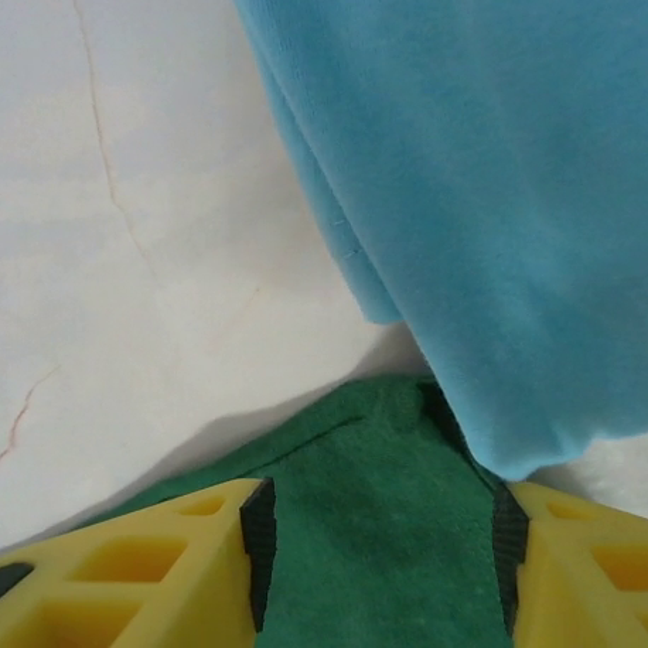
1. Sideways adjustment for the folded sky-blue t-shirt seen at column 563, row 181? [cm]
2.9 centimetres right or so.
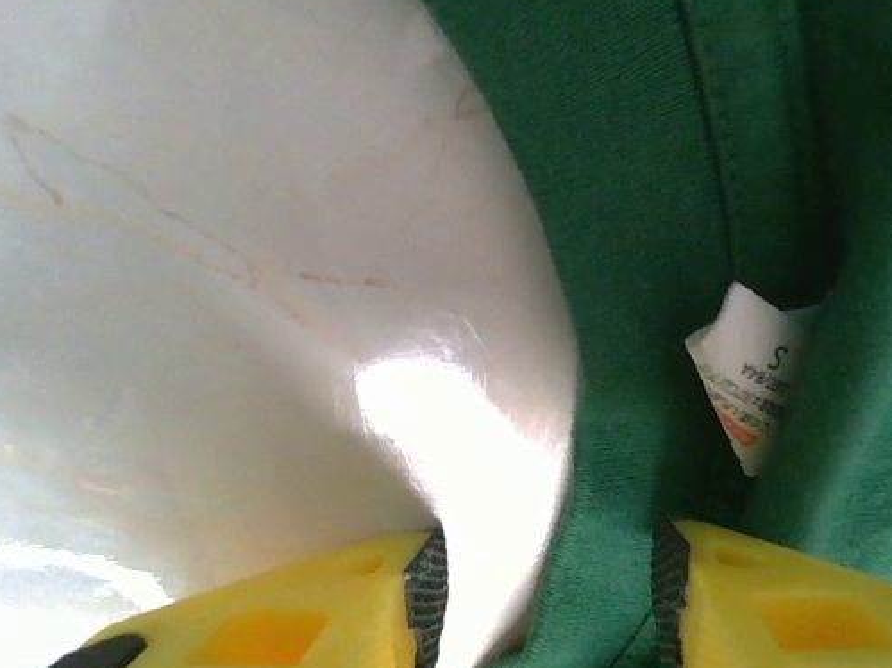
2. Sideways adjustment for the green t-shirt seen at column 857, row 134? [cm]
3.1 centimetres right or so.
